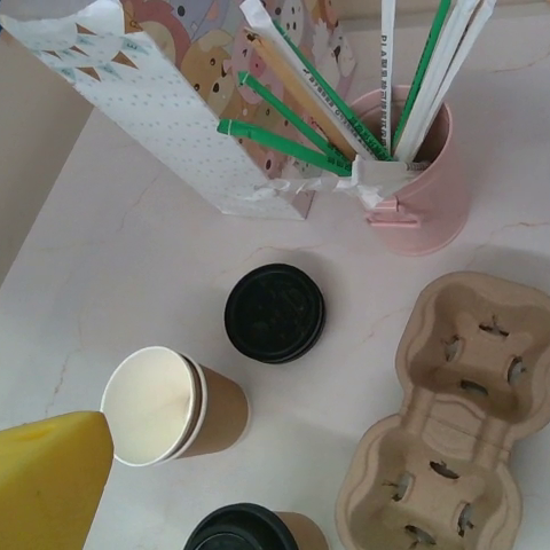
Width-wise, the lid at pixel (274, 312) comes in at nine centimetres.
